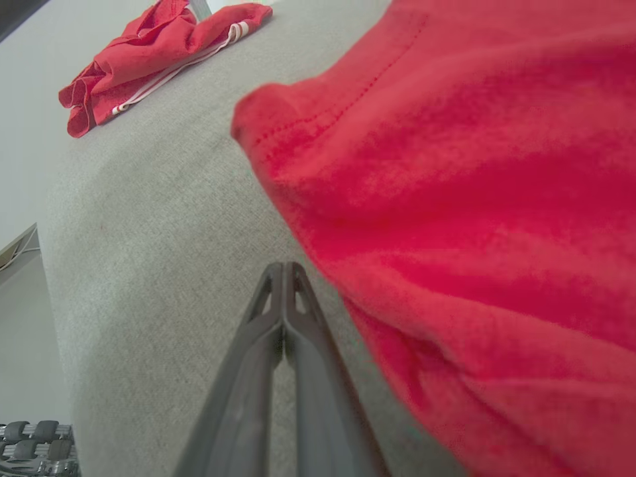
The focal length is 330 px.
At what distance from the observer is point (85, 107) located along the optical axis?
33.0 cm

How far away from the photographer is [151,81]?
32.1 centimetres

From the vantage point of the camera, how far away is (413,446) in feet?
0.258

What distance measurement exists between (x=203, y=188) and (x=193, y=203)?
0.010m

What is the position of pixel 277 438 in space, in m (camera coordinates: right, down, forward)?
(-0.012, 0.056, 0.091)

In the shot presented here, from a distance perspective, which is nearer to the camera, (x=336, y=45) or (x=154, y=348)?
(x=154, y=348)

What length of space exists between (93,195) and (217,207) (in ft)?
0.475

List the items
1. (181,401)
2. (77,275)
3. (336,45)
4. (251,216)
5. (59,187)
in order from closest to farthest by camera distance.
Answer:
(181,401), (251,216), (77,275), (336,45), (59,187)

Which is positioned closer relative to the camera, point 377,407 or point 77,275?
point 377,407

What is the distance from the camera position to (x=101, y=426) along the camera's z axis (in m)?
0.118

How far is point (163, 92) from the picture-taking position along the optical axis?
0.305 metres

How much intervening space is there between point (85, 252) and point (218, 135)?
112 mm

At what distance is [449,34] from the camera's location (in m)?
0.090

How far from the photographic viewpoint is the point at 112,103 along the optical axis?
32.0 centimetres

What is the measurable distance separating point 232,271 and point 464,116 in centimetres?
9.7

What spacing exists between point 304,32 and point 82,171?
0.229 meters

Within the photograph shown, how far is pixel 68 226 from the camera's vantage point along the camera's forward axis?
228 millimetres

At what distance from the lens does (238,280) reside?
0.128m

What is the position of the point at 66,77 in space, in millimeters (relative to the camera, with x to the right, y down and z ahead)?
(-614, -394, 733)

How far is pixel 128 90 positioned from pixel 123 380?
0.308 metres

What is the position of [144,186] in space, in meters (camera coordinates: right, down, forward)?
(-0.114, -0.034, 0.205)

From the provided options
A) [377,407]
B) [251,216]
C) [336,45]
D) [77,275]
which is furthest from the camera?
[336,45]

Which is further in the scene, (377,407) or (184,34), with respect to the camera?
(184,34)
